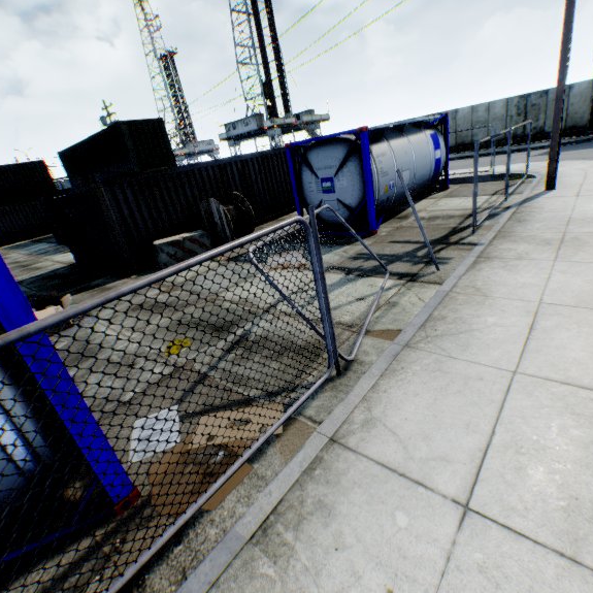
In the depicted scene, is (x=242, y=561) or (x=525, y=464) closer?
(x=242, y=561)

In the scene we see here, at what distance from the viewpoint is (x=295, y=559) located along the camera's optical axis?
250cm

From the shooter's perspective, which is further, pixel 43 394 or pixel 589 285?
pixel 589 285

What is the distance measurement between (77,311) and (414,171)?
39.5 feet

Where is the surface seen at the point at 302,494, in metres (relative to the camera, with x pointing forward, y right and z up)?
(2.96, 0.06, -1.77)

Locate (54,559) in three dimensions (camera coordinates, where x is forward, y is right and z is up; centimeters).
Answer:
(287, -208, -226)

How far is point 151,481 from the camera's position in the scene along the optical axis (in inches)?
134

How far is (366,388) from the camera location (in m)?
4.04

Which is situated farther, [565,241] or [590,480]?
[565,241]

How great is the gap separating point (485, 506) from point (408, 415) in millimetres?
1071

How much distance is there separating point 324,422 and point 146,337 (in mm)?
4359

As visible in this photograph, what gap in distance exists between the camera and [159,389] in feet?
16.0

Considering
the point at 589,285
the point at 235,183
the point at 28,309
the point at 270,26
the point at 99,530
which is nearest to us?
the point at 28,309

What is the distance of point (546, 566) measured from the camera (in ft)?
7.12

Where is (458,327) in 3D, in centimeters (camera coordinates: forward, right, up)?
(483, 239, -45)

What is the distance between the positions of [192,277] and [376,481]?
793 centimetres

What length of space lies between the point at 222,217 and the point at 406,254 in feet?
21.1

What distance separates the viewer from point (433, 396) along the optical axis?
371 cm

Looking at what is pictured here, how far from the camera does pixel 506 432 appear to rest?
3.12 meters

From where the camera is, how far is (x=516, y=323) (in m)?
4.65

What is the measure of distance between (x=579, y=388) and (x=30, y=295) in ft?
46.8

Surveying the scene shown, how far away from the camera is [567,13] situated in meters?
9.11

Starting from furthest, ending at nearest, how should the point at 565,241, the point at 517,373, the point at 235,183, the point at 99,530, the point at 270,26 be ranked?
1. the point at 270,26
2. the point at 235,183
3. the point at 565,241
4. the point at 517,373
5. the point at 99,530
